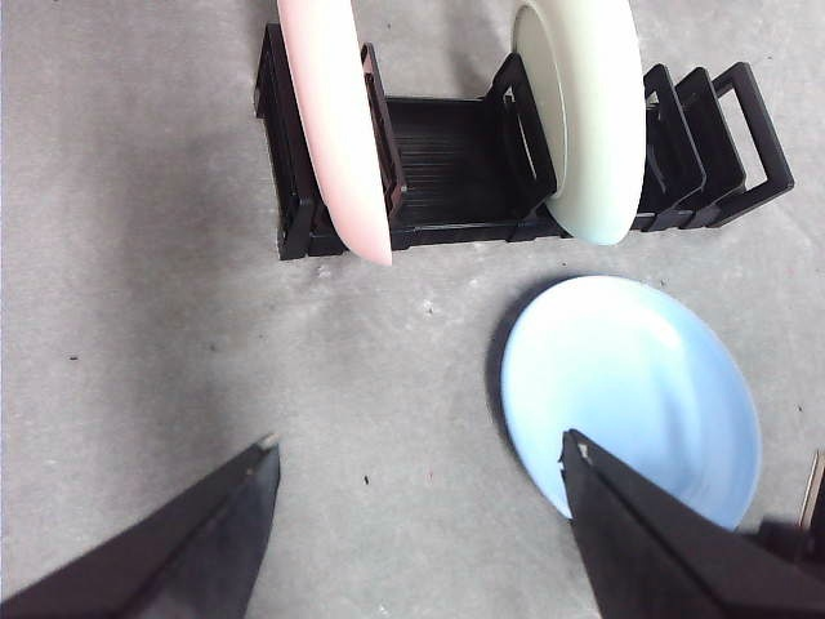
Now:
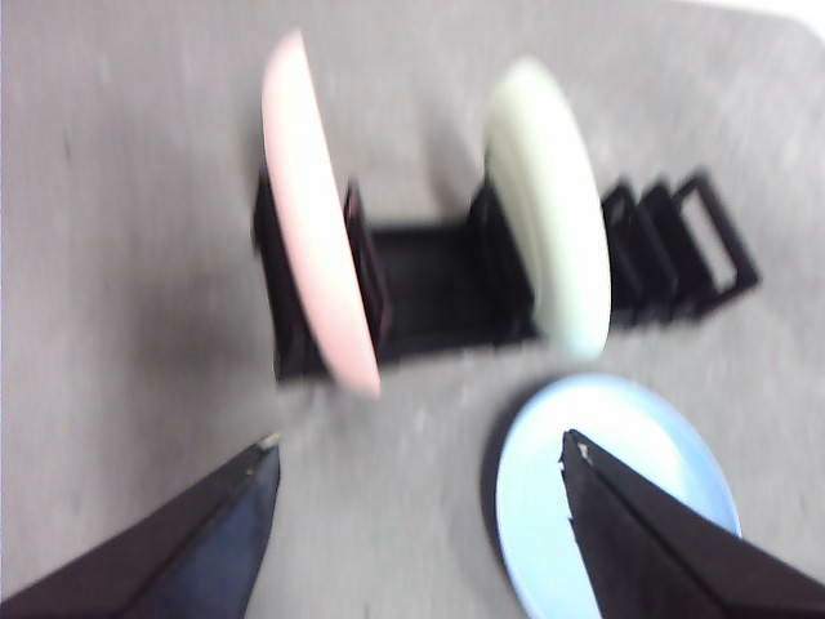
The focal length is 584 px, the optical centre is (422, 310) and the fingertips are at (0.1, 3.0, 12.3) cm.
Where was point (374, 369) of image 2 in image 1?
[388, 255]
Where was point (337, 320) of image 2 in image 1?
[354, 203]
